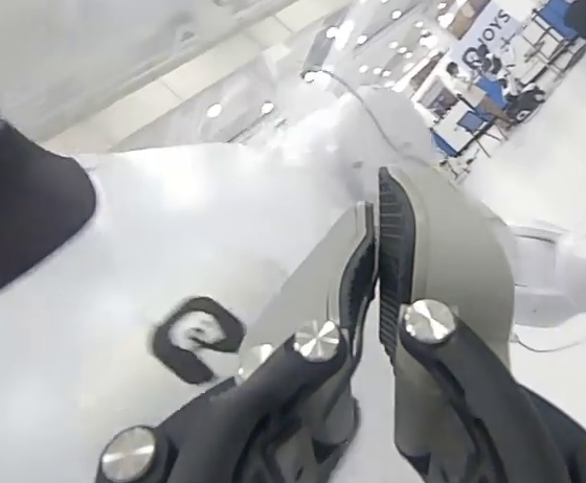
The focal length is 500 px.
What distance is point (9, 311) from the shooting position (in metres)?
0.239

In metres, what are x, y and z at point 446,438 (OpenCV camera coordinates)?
(0.026, 0.033, 0.083)

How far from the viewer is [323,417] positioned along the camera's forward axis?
8.9cm

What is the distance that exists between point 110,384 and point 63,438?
2.6 centimetres

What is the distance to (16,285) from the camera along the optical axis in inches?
9.77

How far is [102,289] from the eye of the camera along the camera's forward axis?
9.83 inches

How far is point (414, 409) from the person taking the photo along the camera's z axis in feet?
0.304

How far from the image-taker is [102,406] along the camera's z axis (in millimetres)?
213

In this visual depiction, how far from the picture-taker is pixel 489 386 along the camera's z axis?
75 millimetres

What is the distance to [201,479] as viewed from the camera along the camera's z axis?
0.068 metres

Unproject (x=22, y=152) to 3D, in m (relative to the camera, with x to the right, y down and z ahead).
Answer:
(-0.154, -0.052, 0.300)

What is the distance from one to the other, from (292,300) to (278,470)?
34 mm

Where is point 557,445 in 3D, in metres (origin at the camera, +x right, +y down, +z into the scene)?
(0.039, 0.030, 0.069)

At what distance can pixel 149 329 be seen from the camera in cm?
23.5

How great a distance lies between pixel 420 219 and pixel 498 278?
0.068 ft

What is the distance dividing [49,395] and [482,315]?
185 mm

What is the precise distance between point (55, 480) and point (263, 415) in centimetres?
15.8

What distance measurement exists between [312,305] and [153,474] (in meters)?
0.042
